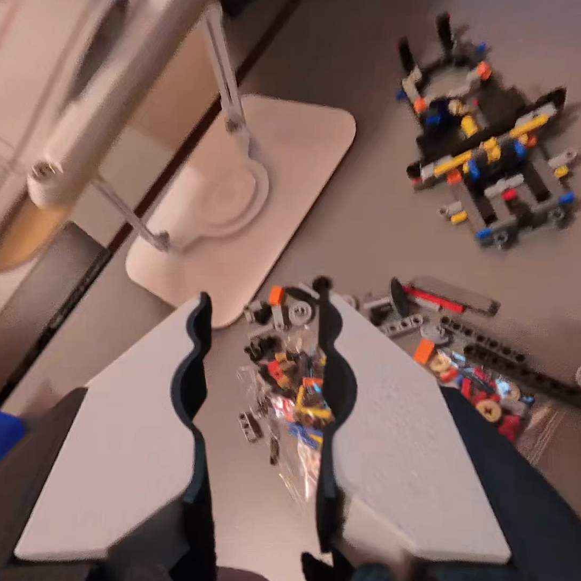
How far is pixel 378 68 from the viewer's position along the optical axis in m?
0.421

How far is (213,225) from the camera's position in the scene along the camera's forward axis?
0.408 m

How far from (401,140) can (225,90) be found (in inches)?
6.20

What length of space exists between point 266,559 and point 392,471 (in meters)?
0.243

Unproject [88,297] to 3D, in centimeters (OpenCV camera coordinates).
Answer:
(-22.0, 1.2, 45.2)

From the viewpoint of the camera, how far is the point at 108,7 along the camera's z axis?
9.39 inches

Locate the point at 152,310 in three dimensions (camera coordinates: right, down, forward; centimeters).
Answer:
(-13.4, 2.2, 40.5)

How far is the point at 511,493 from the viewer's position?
0.069 m

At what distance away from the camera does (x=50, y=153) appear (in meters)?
0.231

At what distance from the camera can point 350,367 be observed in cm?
9.8

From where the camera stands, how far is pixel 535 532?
6.3 cm

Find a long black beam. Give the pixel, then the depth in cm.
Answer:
(557, 379), 24.7 cm

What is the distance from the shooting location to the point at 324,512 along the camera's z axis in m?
0.072
